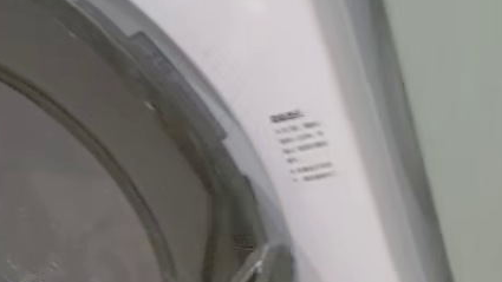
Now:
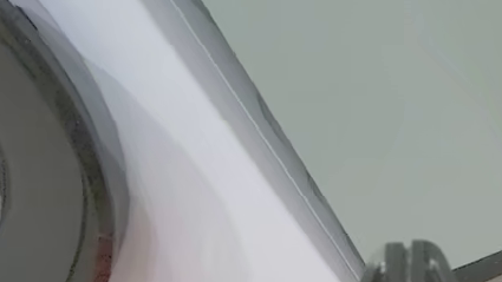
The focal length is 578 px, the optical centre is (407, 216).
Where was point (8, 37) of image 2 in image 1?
[232, 220]
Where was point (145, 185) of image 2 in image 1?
out of view
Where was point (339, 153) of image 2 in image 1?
out of view
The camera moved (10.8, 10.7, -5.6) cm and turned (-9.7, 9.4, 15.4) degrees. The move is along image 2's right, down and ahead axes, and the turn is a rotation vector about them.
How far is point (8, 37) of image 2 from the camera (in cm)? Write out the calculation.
In image 1: (232, 220)
Lens distortion: too large to triangulate
Estimated depth ≈ 39.8 cm
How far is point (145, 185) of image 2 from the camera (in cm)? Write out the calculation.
In image 1: out of view, so can't triangulate
Estimated depth ≈ 52.1 cm
